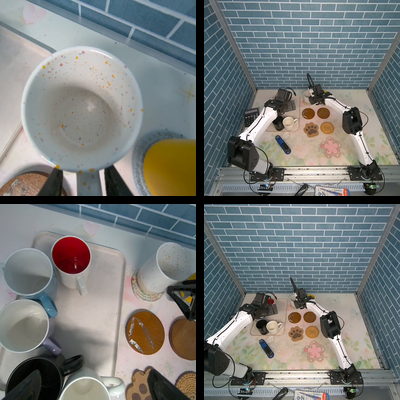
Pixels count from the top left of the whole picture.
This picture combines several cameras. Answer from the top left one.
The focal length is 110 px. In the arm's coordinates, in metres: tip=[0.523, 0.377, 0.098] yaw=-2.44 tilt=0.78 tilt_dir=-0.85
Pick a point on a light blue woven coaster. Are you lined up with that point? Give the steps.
Light blue woven coaster: pixel (138, 156)
Where the gripper would land, going straight down: (81, 165)
Error right in the picture ~ 0.084 m
Error up in the picture ~ -0.003 m
Picture right, in the arm's axes = (cos(yaw), sin(yaw)) = (cos(-2.44), sin(-2.44)) = (-0.764, -0.645)
Picture up, in the arm's axes = (-sin(yaw), cos(yaw)) = (0.645, -0.764)
Move = error right * picture right + error up * picture up = 0.084 * (-0.764, -0.645) + (-0.003) * (0.645, -0.764) = (-0.066, -0.052) m
Goal = tip + move = (0.523, 0.377) + (-0.066, -0.052) = (0.457, 0.325) m
Distance to move = sqrt((-0.066)**2 + (-0.052)**2) = 0.084 m
Lined up (within 0.02 m)? 0.084 >= 0.02, so no
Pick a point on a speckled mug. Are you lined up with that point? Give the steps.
Speckled mug: pixel (82, 108)
Where the gripper would land, going straight down: (81, 165)
Error right in the picture ~ 0.001 m
Error up in the picture ~ 0.061 m
Picture right, in the arm's axes = (cos(yaw), sin(yaw)) = (cos(-2.44), sin(-2.44)) = (-0.764, -0.645)
Picture up, in the arm's axes = (-sin(yaw), cos(yaw)) = (0.645, -0.764)
Move = error right * picture right + error up * picture up = 0.001 * (-0.764, -0.645) + 0.061 * (0.645, -0.764) = (0.039, -0.047) m
Goal = tip + move = (0.523, 0.377) + (0.039, -0.047) = (0.562, 0.330) m
Distance to move = sqrt(0.039**2 + (-0.047)**2) = 0.061 m
Lined up (within 0.02 m)? 0.061 >= 0.02, so no
